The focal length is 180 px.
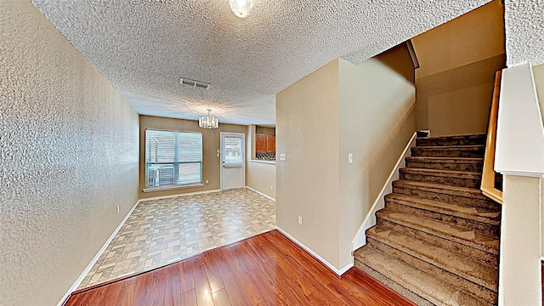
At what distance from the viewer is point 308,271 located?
1871 millimetres

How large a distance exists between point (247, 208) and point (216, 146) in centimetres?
251

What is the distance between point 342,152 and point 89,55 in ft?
9.03

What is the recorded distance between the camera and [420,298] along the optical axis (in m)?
1.44

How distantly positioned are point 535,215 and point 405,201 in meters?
1.13

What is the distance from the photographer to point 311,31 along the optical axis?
1.43 metres

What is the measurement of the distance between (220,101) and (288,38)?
6.91 ft

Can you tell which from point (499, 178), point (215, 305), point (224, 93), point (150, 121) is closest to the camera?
point (215, 305)

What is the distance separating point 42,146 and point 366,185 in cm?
293

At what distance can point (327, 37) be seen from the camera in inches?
59.0

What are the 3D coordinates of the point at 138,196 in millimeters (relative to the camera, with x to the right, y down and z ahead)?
(-3313, 1083, 4340)

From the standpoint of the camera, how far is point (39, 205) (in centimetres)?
123

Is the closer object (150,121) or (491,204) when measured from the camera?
(491,204)

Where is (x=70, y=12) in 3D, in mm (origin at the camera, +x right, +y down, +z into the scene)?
(-1390, -968, 1207)

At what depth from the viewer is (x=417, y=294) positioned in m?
1.45

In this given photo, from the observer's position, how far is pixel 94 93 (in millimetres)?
1995

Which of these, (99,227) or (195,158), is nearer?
(99,227)

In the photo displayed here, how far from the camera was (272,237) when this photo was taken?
2582 mm

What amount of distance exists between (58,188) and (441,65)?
5583 millimetres

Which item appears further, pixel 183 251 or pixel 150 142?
pixel 150 142

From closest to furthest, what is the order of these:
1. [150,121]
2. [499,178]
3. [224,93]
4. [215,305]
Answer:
[215,305] → [499,178] → [224,93] → [150,121]

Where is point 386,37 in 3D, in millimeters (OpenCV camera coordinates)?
(976, -983, 1497)

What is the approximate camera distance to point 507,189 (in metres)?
1.12
